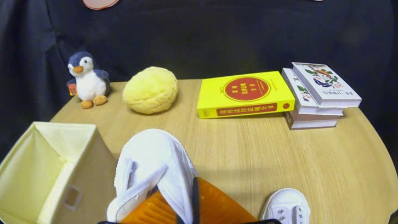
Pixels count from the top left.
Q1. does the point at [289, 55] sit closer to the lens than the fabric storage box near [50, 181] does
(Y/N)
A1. N

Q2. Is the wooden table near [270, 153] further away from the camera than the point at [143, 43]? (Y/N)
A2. N

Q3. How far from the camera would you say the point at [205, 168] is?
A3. The point at [205, 168] lies at roughly 36.8 centimeters from the camera.

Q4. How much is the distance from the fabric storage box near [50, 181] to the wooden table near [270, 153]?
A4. In the real scene, the fabric storage box near [50, 181] and the wooden table near [270, 153] are separated by 51.6 centimeters, point to point.

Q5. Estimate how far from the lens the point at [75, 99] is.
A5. The estimated depth of the point at [75, 99] from the camera is 65.0 centimeters.

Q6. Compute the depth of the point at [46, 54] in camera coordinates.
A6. In camera coordinates, the point at [46, 54] has a depth of 69.7 centimeters.

